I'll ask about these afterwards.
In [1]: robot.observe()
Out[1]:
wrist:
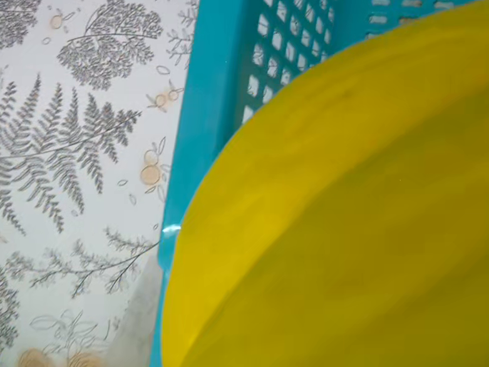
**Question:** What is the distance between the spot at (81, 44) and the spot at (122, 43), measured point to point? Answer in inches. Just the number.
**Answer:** 1.2

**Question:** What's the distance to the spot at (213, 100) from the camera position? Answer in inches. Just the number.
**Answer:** 5.4

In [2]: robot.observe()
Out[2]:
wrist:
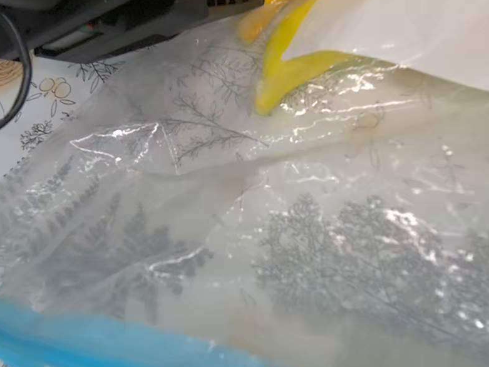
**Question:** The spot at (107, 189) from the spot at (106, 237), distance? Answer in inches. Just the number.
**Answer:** 0.8

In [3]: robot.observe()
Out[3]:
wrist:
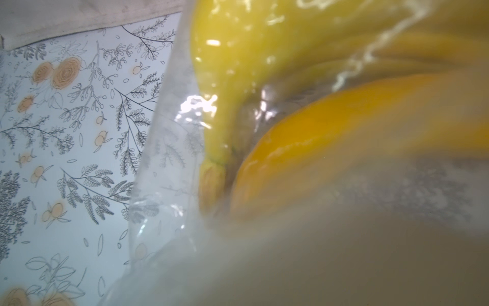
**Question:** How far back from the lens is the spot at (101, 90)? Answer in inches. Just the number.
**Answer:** 6.8

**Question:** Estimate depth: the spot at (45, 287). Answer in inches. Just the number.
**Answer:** 5.0

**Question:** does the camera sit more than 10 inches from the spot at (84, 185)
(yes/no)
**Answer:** no

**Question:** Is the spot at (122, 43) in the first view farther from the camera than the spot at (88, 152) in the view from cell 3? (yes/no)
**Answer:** yes

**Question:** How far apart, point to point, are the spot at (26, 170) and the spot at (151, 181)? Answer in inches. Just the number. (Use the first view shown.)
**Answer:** 3.7

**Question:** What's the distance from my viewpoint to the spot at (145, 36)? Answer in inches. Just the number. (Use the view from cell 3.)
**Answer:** 7.1

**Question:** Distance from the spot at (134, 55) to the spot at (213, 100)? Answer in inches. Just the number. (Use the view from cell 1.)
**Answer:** 5.7

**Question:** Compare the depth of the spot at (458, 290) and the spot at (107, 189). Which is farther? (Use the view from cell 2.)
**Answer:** spot at (107, 189)

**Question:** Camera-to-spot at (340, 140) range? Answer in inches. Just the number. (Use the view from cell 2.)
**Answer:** 7.4

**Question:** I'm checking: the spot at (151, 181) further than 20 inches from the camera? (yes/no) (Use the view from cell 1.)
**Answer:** no

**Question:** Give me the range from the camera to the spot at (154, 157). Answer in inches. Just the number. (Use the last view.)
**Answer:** 5.4

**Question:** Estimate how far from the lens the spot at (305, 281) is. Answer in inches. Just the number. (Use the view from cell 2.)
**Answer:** 6.5

